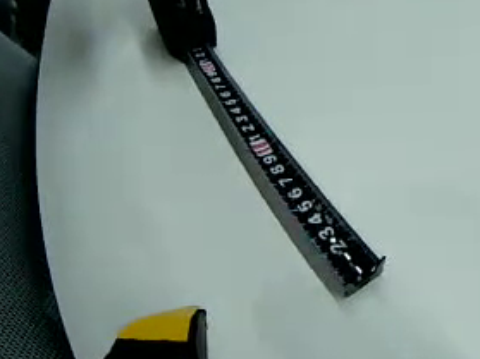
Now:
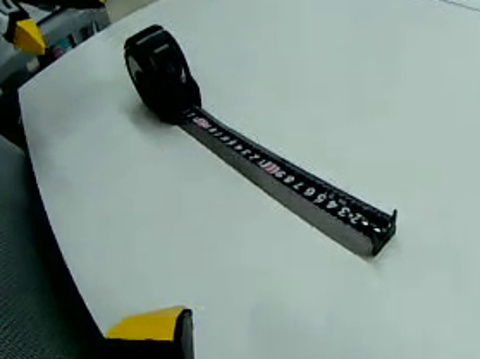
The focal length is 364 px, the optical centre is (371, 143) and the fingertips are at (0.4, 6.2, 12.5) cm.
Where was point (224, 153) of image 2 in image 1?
[219, 113]
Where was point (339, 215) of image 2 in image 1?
[320, 237]
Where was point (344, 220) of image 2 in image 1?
[324, 246]
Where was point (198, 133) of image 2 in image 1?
[200, 79]
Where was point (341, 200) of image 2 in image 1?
[328, 216]
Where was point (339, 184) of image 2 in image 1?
[329, 197]
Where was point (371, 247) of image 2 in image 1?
[347, 289]
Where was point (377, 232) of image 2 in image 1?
[359, 272]
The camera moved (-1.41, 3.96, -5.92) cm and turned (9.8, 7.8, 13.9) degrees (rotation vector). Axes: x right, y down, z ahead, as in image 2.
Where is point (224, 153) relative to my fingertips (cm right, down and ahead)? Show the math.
Match in image 1: (219, 113)
Lens distortion: noticeable, but triangulation still works here
Corrected for the turn = (219, 113) rotated by (-9.8, -7.8, -13.9) degrees = (160, 222)
Shift in y = 222 - 153 = 69 px
Pixels from centre = 222 - 143 = 79 px
Depth = (focal length · move down - pixels from centre · move ahead) / shift = (364 · 3.96 - 79 · (-5.92)) / 69 = (1441.44 - (-467.68)) / 69 = 1909.12 / 69 = 27.7 cm
Right of the camera ≈ -11.9 cm
Down from the camera ≈ 0.8 cm
Offset = (right, down, depth) - fingertips = (-11.9, 0.8, 27.7) - (0.4, 6.2, 12.5) = (-12.3, -5.4, 15.2) cm
Between the fingers? no
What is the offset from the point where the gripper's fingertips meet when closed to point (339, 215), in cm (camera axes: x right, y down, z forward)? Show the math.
Match in image 1: (320, 237)
Lens distortion: small
Corrected for the turn = (320, 237) rotated by (-9.8, -7.8, -13.9) degrees = (298, 327)
Shift in y = 327 - 215 = 112 px
Pixels from centre = 327 - 143 = 184 px
Depth = (focal length · move down - pixels from centre · move ahead) / shift = (364 · 3.96 - 184 · (-5.92)) / 112 = (1441.44 - (-1089.28)) / 112 = 2530.72 / 112 = 22.6 cm
Right of the camera = (x - centre x) · depth / focal length = (339 - 371) · 22.6 / 364 = -2.0 cm
Down from the camera = (y - centre y) · depth / focal length = (215 - 143) · 22.6 / 364 = 4.5 cm
Offset = (right, down, depth) - fingertips = (-2.0, 4.5, 22.6) - (0.4, 6.2, 12.5) = (-2.4, -1.7, 10.1) cm
Between the fingers? no
